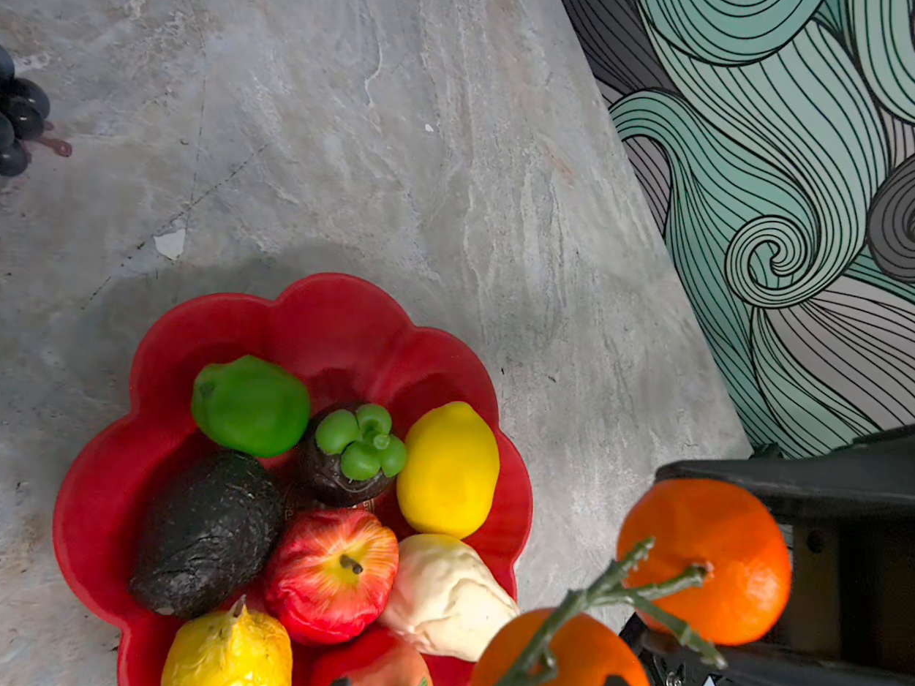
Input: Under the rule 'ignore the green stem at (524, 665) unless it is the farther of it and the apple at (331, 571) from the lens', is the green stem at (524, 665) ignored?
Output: yes
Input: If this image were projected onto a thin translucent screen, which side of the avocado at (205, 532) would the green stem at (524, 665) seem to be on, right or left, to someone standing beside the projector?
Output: right
